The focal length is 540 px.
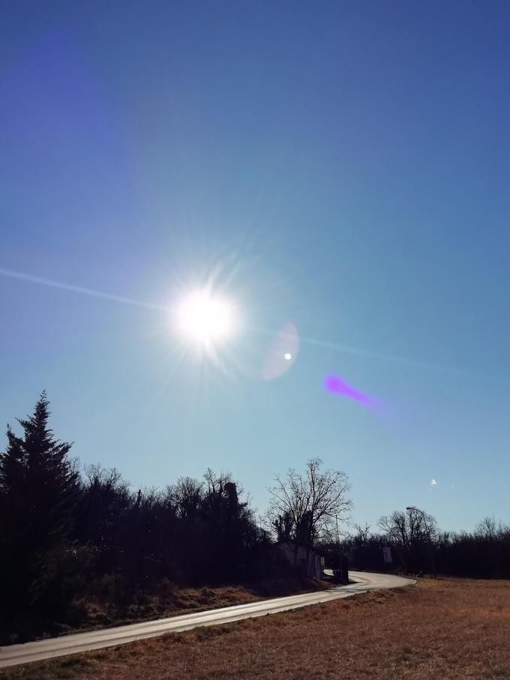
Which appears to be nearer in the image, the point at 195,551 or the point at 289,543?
the point at 195,551

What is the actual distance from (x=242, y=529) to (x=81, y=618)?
40.5 m

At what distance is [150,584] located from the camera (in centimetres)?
3894

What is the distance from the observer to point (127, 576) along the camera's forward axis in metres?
40.0

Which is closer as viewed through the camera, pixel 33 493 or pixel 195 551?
pixel 33 493

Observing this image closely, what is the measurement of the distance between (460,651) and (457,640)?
6.73 feet

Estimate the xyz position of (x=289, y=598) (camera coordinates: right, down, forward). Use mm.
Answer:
(2518, 19093, 39562)

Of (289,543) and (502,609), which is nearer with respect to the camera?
(502,609)

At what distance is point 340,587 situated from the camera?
171ft

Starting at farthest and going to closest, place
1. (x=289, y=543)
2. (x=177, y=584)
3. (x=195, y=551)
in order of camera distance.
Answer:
(x=289, y=543) → (x=195, y=551) → (x=177, y=584)

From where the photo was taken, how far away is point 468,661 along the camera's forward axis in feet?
44.3

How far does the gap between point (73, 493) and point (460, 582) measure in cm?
5235

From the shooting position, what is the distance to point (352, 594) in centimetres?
4019

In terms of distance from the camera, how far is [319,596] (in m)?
40.5

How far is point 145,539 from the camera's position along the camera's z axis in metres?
53.6

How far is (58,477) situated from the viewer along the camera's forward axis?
27625 mm

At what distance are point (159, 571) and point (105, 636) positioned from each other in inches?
1041

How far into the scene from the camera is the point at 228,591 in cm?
4084

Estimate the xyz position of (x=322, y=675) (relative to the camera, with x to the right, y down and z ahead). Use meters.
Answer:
(1.57, 7.86, 12.56)

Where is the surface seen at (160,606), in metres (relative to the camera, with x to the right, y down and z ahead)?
(-5.76, 16.17, 32.56)

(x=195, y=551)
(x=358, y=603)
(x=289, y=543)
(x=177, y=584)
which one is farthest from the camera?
(x=289, y=543)

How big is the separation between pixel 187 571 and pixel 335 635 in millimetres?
34415

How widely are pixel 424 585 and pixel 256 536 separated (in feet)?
76.3
